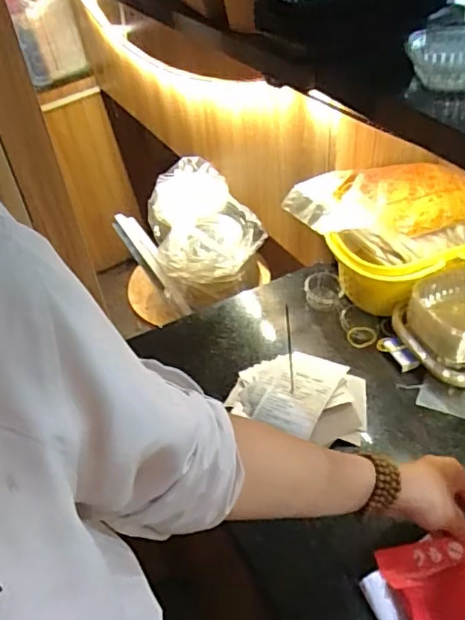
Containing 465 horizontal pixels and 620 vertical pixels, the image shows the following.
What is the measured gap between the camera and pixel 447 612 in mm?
554

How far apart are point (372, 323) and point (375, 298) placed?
0.04m

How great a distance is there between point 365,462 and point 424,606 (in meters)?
0.16

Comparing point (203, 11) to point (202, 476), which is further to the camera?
point (203, 11)

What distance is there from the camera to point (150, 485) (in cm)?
34.3

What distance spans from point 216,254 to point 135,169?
1.16 m

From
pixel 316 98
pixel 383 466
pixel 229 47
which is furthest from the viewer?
pixel 229 47

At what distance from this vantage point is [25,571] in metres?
0.22

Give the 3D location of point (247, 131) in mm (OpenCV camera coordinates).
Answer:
(26, -317, 1023)

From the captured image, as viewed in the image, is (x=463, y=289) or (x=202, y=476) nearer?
(x=202, y=476)

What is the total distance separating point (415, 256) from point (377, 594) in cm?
44.5

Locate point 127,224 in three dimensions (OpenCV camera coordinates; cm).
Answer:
(-23.7, -19.4, 130.0)

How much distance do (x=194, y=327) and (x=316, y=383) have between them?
0.21m

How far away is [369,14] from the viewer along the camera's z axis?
0.77 meters

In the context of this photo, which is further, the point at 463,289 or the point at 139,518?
the point at 463,289

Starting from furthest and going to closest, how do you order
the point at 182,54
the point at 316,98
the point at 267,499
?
the point at 182,54
the point at 316,98
the point at 267,499

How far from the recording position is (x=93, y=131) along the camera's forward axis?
173.5 centimetres

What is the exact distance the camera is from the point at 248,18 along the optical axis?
32.83 inches

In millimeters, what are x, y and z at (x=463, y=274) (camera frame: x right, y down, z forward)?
(326, -51, 824)

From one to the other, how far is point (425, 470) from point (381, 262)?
32.8cm

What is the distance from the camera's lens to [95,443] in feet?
0.83

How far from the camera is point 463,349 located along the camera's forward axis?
2.393 feet

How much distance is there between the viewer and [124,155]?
2.00 metres
